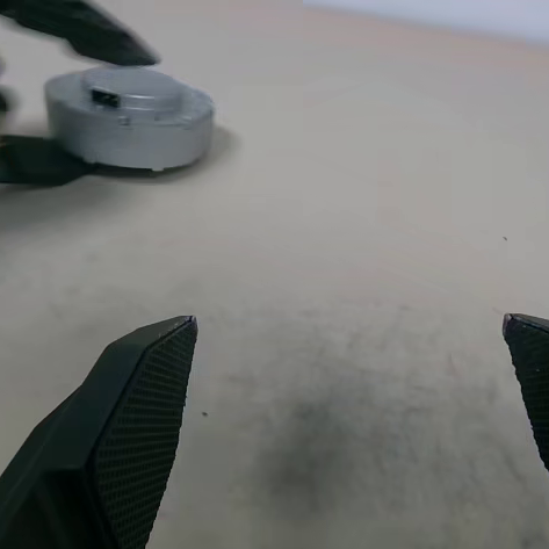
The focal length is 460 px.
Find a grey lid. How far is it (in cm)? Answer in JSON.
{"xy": [144, 89], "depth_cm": 22.3}
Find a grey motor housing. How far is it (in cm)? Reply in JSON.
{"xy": [115, 116], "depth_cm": 21.2}
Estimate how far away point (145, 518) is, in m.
0.073
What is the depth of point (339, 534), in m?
0.121
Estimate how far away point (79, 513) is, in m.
0.058
